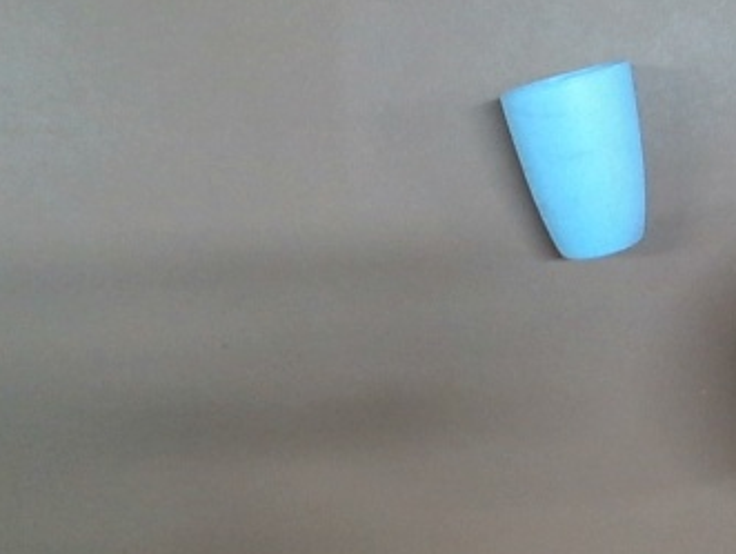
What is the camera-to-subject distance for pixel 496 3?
53.7 centimetres

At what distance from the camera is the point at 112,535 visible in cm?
65.5

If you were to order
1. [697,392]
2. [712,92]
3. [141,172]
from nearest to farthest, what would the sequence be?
[712,92], [697,392], [141,172]

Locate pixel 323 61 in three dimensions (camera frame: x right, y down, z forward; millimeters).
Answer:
(-26, -134, 563)

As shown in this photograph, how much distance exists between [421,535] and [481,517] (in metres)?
0.046

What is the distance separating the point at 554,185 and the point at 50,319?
1.181ft

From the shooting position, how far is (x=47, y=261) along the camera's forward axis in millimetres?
622

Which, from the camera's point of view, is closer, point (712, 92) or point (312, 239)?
point (712, 92)

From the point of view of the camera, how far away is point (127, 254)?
611 millimetres

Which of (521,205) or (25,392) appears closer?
(521,205)

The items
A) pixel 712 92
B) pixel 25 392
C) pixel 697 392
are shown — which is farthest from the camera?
pixel 25 392

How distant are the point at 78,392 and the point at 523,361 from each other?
0.314 m

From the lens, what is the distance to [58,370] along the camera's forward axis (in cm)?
63.6

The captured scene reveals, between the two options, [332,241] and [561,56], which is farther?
[332,241]

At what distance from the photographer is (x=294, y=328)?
599mm

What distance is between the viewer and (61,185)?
610 millimetres

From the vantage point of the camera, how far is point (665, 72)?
0.524 meters

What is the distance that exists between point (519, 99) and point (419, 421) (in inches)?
9.09

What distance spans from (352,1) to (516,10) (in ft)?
0.333

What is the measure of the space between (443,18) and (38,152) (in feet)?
0.915

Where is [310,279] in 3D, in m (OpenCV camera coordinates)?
(-0.037, 0.002, 0.591)

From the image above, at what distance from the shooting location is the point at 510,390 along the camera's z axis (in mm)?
579

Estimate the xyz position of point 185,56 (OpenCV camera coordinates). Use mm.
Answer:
(-112, -137, 578)
